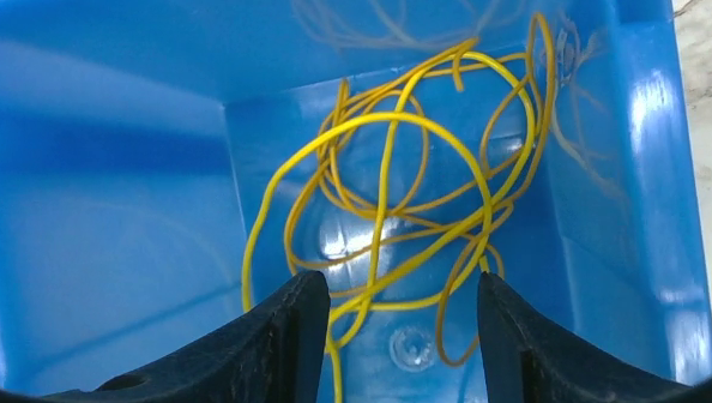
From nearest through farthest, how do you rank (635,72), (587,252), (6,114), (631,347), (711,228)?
(635,72), (631,347), (6,114), (587,252), (711,228)

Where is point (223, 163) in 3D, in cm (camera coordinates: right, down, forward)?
(-5.2, -1.5, 21.5)

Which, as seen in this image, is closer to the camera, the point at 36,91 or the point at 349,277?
the point at 36,91

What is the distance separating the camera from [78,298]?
0.137 m

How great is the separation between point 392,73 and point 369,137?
0.026 metres

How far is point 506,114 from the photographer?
18.9 cm

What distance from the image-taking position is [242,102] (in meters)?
0.217

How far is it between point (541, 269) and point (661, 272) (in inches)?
4.23

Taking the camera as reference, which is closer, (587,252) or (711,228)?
(587,252)

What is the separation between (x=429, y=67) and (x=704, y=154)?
10.6 centimetres

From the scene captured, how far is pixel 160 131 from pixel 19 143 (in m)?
0.052

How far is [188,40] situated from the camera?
148 mm

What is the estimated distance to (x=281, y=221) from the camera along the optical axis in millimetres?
212

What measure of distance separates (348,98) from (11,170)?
0.113m

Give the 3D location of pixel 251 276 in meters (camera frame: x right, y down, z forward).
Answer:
(-0.042, 0.030, 0.216)

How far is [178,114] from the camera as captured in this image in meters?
0.190

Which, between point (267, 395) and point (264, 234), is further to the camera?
point (264, 234)

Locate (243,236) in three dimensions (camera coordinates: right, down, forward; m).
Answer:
(-0.045, 0.015, 0.219)

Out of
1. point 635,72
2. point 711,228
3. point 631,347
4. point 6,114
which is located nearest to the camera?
point 635,72

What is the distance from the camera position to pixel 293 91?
8.29 inches

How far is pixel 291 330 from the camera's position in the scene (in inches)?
4.34

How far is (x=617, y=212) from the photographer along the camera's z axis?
0.098 m
